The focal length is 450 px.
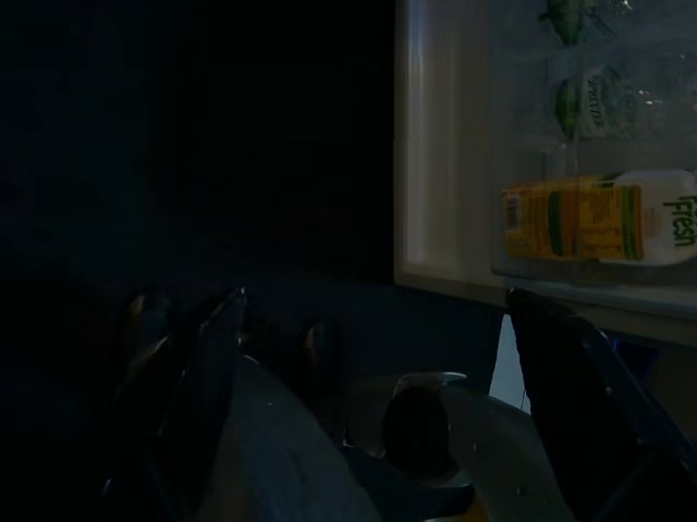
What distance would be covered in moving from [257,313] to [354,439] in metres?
0.26

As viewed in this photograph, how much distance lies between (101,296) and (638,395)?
644 millimetres

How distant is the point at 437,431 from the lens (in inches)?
15.56

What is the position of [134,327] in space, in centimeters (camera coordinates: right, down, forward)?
(-29.7, 9.3, 60.4)

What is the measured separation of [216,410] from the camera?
0.296 ft

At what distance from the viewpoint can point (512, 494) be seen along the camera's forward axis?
29.7 centimetres

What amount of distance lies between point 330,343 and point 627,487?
700mm

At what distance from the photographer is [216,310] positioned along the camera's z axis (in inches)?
3.62

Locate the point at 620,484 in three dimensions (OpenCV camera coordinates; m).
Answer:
(0.041, 0.034, 0.067)

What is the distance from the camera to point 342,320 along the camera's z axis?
760 millimetres

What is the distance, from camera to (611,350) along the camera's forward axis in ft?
0.25

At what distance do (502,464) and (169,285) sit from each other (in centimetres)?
49.5

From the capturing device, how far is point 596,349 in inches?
3.05

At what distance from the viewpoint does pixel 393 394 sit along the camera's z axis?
0.46 m

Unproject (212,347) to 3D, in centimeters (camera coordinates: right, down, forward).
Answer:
(-2.8, 1.7, 8.8)

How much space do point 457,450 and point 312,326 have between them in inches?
16.06

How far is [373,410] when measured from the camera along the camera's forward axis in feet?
1.60

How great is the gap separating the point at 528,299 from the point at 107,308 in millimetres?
622
